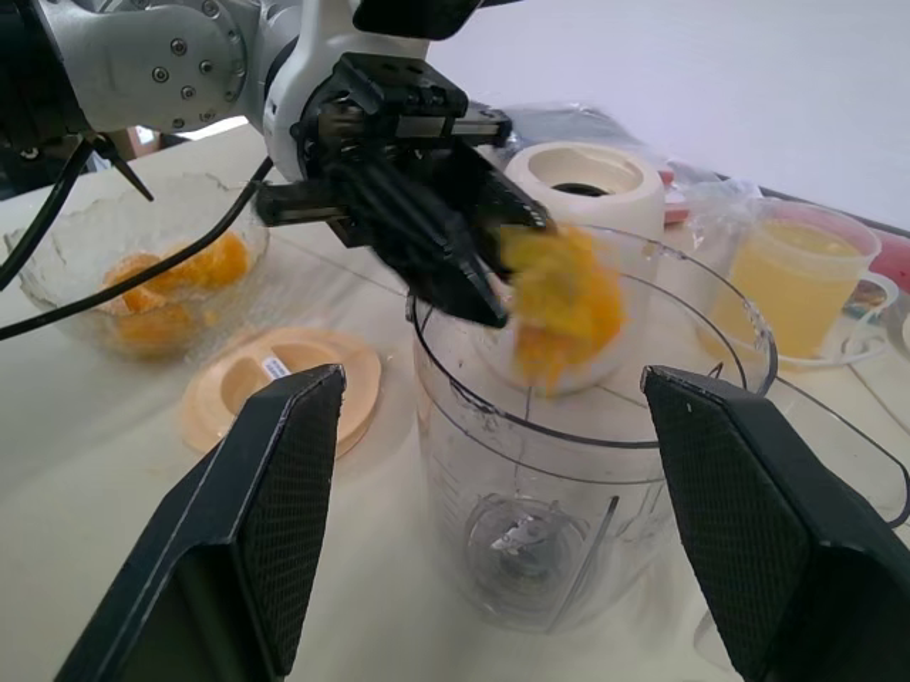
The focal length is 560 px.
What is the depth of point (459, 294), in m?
0.15
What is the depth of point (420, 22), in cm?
17.2
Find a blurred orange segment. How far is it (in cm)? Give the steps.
Position in the image: (566, 297)
Edges: (556, 226), (574, 370)
Span in pixels = sqrt((574 - 556)^2 + (370 - 226)^2) = 145 px
Actual span ≈ 4.3 cm
Depth = focal length * actual span / span in pixels = 560 * 4.3 / 145 = 16.6 cm
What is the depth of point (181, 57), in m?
0.20
